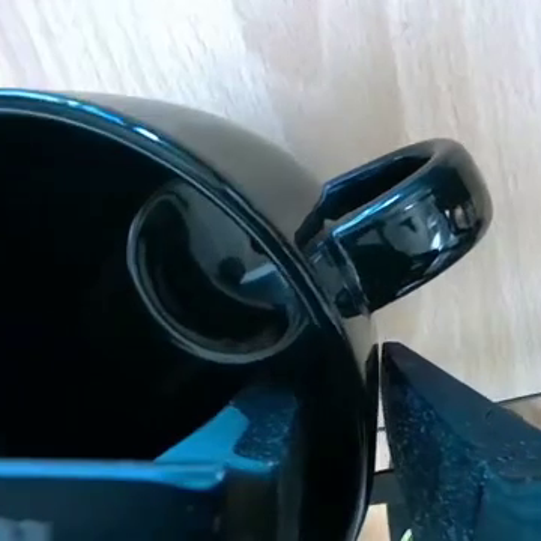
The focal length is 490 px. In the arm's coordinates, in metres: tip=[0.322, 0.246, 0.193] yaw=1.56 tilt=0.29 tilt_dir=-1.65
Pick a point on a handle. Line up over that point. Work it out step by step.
Handle: at (400, 218)
Going straight down, the gripper lands at: (343, 360)
Error right in the image: about 0.011 m
Error up in the image: about 0.035 m
Image right, in the arm's axes = (cos(yaw), sin(yaw)) = (cos(1.56), sin(1.56)) = (0.011, 1.000)
Image up, in the arm's axes = (-sin(yaw), cos(yaw)) = (-1.000, 0.011)
Move = error right * image right + error up * image up = 0.011 * (0.011, 1.000) + 0.035 * (-1.000, 0.011) = (-0.035, 0.011) m
New position = tip + move = (0.322, 0.246) + (-0.035, 0.011) = (0.287, 0.257) m
Length of the move = sqrt((-0.035)^2 + 0.011^2) = 0.037 m
Lined up before the move (within 0.02 m)? 0.037 >= 0.02, so no
